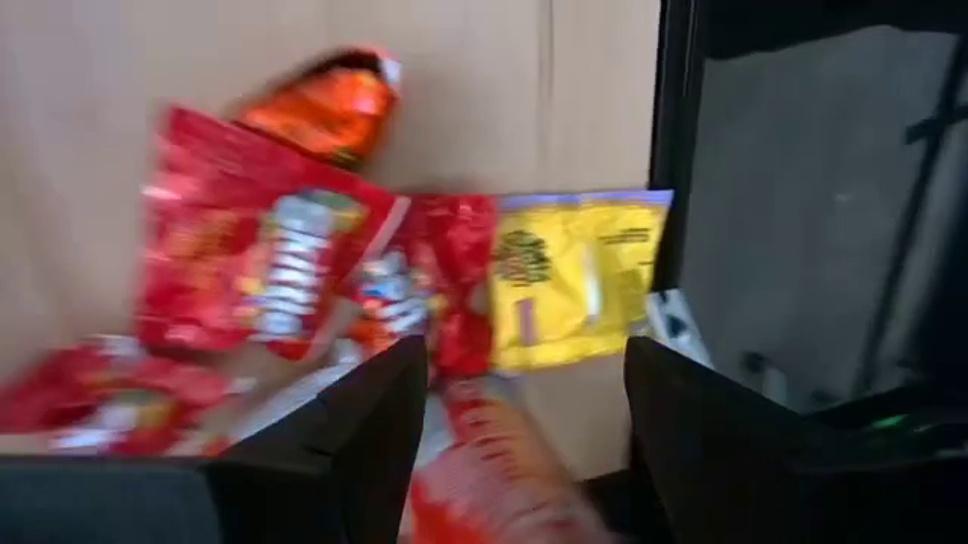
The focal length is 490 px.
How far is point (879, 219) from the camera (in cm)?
26.4
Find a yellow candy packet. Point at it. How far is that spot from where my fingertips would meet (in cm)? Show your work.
Where the fingertips would meet: pixel (532, 361), depth ≈ 11.0 cm
Yellow candy packet: pixel (577, 244), depth ≈ 20.9 cm
Ahead = object depth - fingertip depth = 20.9 - 11.0 = 9.9 cm
Right of the fingertips ≈ 2.8 cm
Down from the fingertips ≈ -3.3 cm
Total distance = √(ahead² + right² + down²) = √(9.9² + 2.8² + (-3.3)²) = 10.8 cm
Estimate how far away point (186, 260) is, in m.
0.15
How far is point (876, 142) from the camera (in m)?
0.24
